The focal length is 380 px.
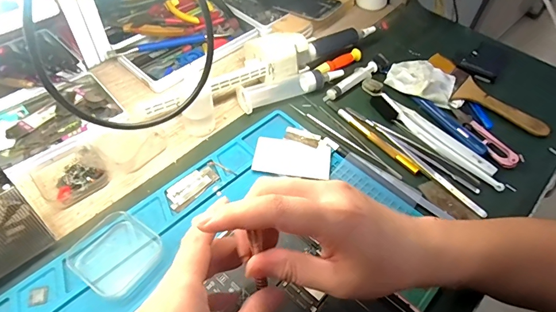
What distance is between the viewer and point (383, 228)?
9.40 inches

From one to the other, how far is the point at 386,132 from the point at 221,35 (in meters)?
0.26

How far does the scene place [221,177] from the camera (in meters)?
0.39

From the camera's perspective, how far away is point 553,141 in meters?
0.44

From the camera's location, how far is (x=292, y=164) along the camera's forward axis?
40.3cm

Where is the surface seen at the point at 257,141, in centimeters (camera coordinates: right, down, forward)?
(-2.3, -1.6, 41.8)

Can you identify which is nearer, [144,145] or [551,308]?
[551,308]

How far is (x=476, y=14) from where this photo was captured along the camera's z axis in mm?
1214

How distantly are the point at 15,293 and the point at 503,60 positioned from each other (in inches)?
24.43

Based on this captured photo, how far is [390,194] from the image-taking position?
1.267ft

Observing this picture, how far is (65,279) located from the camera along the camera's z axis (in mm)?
314

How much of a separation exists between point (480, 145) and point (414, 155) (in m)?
0.08

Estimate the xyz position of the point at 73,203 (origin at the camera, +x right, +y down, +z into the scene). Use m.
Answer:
(-0.197, 0.046, 0.368)

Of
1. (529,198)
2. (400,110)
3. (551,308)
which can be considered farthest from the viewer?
(400,110)

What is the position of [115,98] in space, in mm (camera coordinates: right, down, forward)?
(-191, -68, 447)

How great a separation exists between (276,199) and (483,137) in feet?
1.06

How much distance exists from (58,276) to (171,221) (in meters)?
0.10

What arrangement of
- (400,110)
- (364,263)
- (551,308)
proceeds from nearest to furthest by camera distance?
(364,263), (551,308), (400,110)

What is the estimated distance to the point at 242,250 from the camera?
253 millimetres

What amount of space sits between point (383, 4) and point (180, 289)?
55.6cm

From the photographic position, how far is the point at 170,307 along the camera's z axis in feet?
0.69

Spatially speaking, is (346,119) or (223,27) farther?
(223,27)
